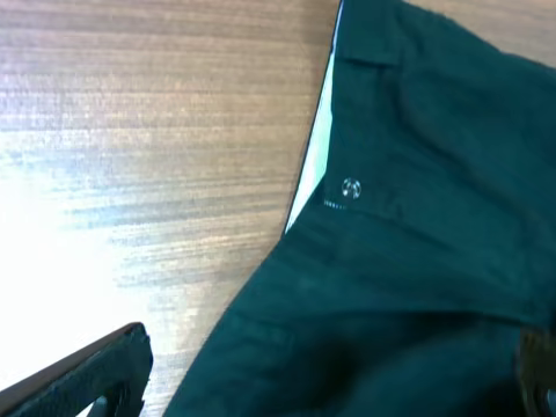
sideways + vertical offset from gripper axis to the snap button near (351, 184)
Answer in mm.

right: 12 millimeters; down: 35 millimeters

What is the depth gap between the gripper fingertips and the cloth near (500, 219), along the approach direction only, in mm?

204 millimeters

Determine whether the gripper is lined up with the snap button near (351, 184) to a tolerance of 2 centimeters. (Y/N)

N

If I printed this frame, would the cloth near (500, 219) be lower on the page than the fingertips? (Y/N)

N

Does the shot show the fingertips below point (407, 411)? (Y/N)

N

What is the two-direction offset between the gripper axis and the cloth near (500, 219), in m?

right: 0.137 meters; down: 0.072 meters

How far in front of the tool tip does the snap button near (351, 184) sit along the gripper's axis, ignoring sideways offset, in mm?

189 millimeters

